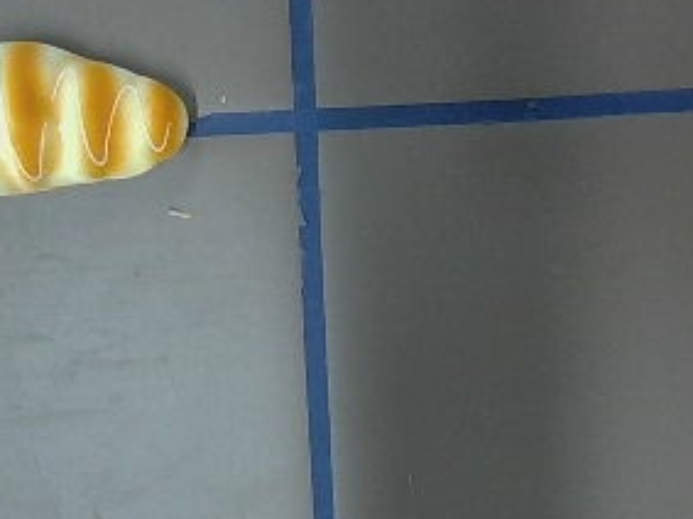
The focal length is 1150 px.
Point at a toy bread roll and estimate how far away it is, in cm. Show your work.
Position in the image: (23, 116)
Endpoints: (13, 43), (31, 191)
Apparent size = √((31 - 13)² + (191 - 43)²) = 149 px
True size ≈ 6.0 cm
Depth = focal length · true size / apparent size = 1150 · 6.0 / 149 = 46.3 cm
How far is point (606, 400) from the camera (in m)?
0.529
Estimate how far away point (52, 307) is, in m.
0.512
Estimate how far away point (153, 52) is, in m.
0.491
